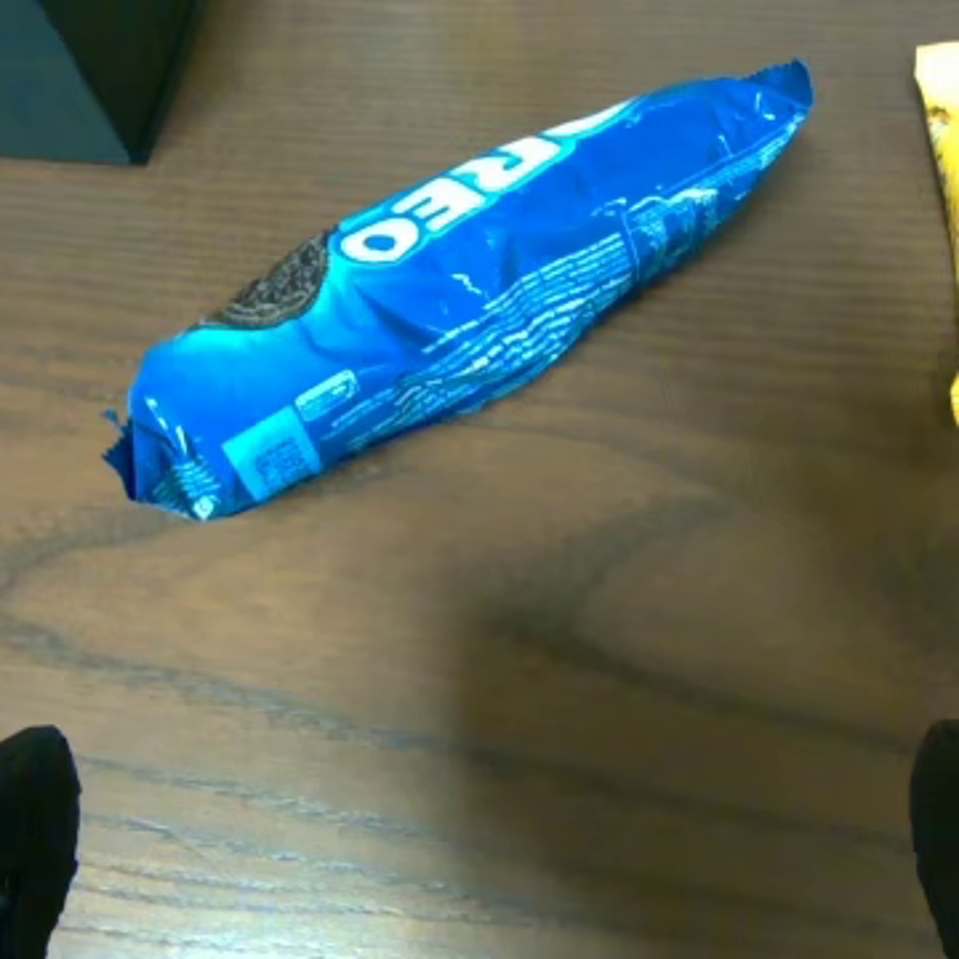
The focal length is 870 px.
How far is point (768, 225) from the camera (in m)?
0.24
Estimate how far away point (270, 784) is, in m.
0.19
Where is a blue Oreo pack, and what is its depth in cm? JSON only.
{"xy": [427, 305], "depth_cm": 19.3}
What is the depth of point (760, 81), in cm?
20.5
